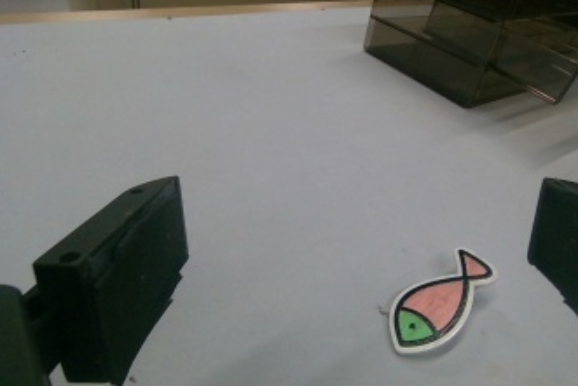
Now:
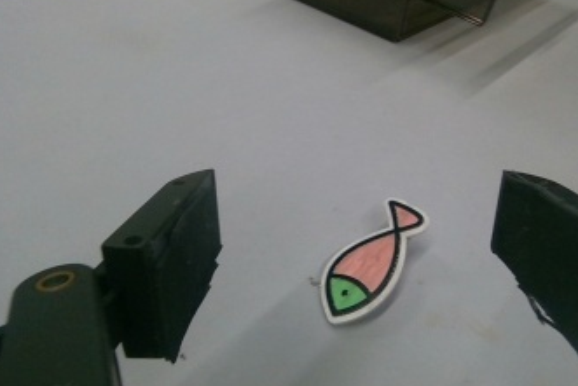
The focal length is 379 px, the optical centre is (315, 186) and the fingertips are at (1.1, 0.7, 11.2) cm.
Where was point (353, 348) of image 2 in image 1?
[418, 381]
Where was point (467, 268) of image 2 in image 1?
[527, 326]
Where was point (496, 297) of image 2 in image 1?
[557, 360]
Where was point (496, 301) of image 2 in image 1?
[555, 362]
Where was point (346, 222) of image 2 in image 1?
[415, 263]
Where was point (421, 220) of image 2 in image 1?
[489, 273]
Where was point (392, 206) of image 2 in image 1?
[461, 255]
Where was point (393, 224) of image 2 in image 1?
[462, 271]
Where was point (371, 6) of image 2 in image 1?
[447, 72]
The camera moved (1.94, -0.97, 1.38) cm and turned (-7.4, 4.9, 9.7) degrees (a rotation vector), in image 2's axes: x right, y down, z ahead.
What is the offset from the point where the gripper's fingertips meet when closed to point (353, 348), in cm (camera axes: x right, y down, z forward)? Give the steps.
Match in image 1: (418, 381)
Lens distortion: small
Corrected for the turn = (418, 381) rotated by (7.4, -4.9, -9.7) degrees = (405, 304)
Disparity in x = 405 - 353 = 52 px
Pixels from centre = 405 - 315 = 90 px
Depth = (focal length × move right - pixels from centre × move ahead) / disparity = (379 × 1.94 - 90 × 1.38) / 52 = (735.26 - 124.2) / 52 = 611.06 / 52 = 11.8 cm
Right of the camera = (x - centre x) × depth / focal length = (353 - 315) × 11.8 / 379 = 1.2 cm
Down from the camera = (y - centre y) × depth / focal length = (348 - 186) × 11.8 / 379 = 5.0 cm
Offset = (right, down, depth) - fingertips = (1.2, 5.0, 11.8) - (1.1, 0.7, 11.2) = (0.1, 4.3, 0.6) cm
If I closed now, would that point be between the fingertips? no
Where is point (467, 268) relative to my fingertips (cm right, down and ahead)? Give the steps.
Match in image 1: (527, 326)
Lens distortion: small
Corrected for the turn = (527, 326) rotated by (7.4, -4.9, -9.7) degrees = (495, 236)
Disparity in y = 236 - 268 = -32 px
Pixels from centre = 236 - 186 = 50 px
Depth = (focal length × move down - pixels from centre × move ahead) / disparity = (379 × (-0.97) - 50 × 1.38) / (-32) = (-367.63 - 69) / (-32) = -436.63 / (-32) = 13.6 cm
Right of the camera = (x - centre x) × depth / focal length = (467 - 315) × 13.6 / 379 = 5.5 cm
Down from the camera = (y - centre y) × depth / focal length = (268 - 186) × 13.6 / 379 = 2.9 cm
Offset = (right, down, depth) - fingertips = (5.5, 2.9, 13.6) - (1.1, 0.7, 11.2) = (4.4, 2.2, 2.4) cm
If I closed now, would that point be between the fingertips? no
